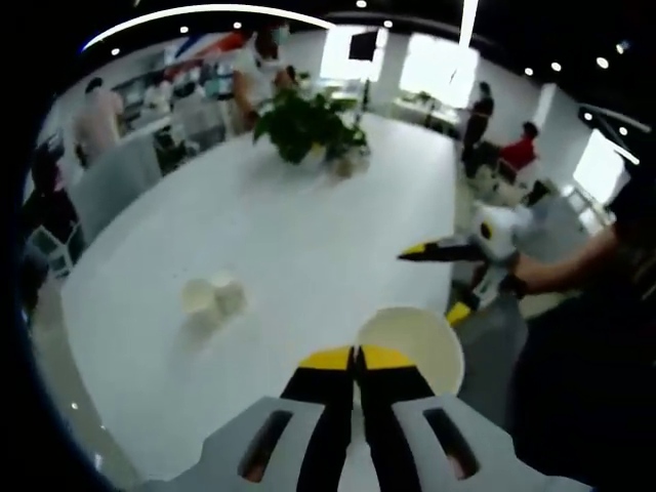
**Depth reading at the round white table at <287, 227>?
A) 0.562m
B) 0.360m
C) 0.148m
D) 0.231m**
A

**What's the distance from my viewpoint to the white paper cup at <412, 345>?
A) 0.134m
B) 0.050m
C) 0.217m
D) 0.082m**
A

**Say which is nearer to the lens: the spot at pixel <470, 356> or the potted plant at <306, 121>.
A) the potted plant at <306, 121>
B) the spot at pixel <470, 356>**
B

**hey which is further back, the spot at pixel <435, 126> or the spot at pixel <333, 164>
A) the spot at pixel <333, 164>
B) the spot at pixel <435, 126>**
B

